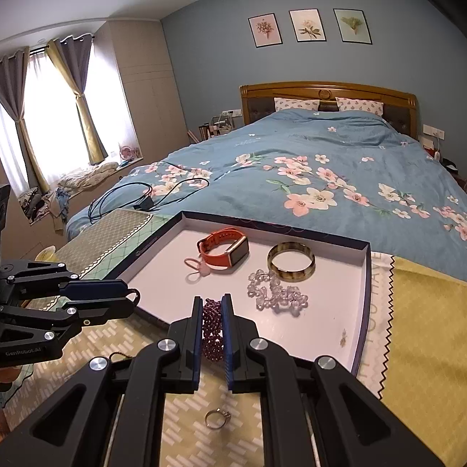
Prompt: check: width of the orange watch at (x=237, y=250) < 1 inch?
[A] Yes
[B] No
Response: [B]

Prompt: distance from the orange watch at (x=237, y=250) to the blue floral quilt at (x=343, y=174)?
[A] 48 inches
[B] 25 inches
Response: [B]

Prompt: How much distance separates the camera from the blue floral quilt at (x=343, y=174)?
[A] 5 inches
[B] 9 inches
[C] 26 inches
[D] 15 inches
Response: [C]

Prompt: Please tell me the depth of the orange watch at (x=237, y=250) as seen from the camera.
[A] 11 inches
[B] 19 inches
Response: [A]

